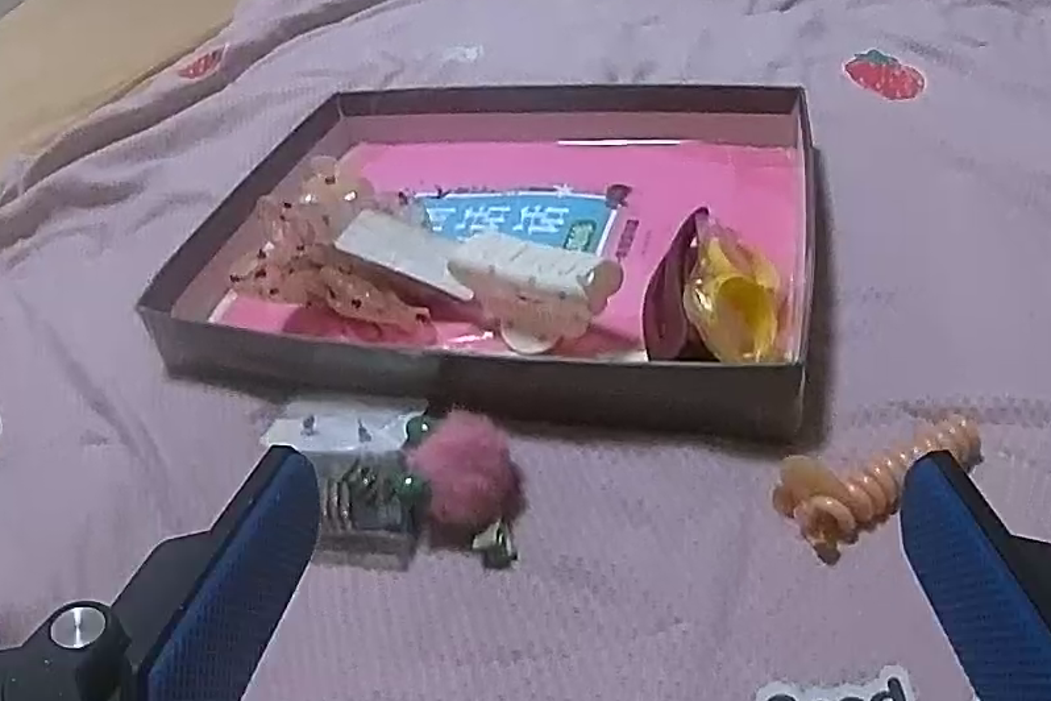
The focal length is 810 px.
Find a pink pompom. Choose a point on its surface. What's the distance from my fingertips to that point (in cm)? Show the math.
Where the fingertips would meet: at (616, 467), depth ≈ 12.9 cm
Pink pompom: at (466, 464), depth ≈ 26.7 cm
Ahead = object depth - fingertip depth = 26.7 - 12.9 = 13.8 cm
Right of the fingertips ≈ -5.0 cm
Down from the fingertips ≈ 3.9 cm
Distance = sqrt(ahead^2 + right^2 + down^2) = sqrt(13.8^2 + (-5.0)^2 + 3.9^2) = 15.2 cm
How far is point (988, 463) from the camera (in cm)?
26.8
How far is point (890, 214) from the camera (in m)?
0.40
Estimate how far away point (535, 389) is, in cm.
30.1
